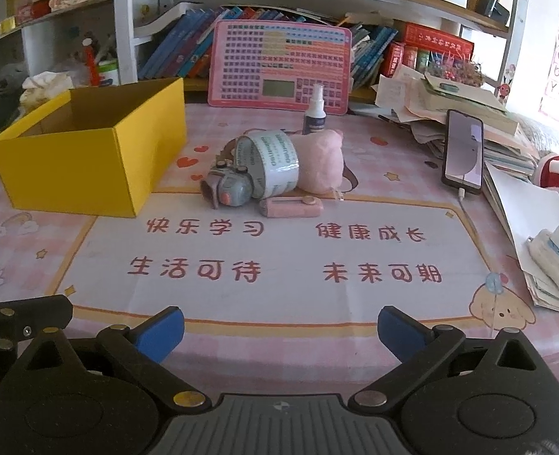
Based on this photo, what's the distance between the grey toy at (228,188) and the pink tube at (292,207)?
around 7.7 cm

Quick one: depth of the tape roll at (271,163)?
around 33.6 cm

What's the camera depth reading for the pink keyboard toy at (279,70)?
around 63.0 cm

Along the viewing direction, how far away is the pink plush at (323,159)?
around 36.2 cm

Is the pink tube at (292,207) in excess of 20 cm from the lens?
yes

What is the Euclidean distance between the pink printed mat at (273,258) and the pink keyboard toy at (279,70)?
around 49.8 cm

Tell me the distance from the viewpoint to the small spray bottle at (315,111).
around 43.9 cm

